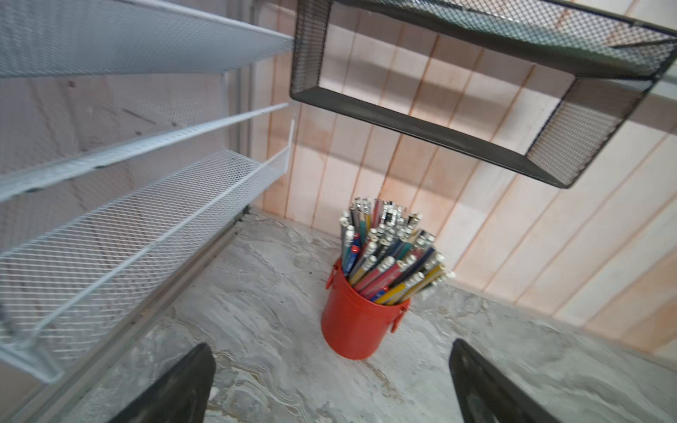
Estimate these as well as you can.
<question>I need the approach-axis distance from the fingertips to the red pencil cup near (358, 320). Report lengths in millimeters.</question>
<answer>130</answer>
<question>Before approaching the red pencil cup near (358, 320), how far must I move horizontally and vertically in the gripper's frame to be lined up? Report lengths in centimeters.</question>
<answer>right 3.0, down 13.5</answer>
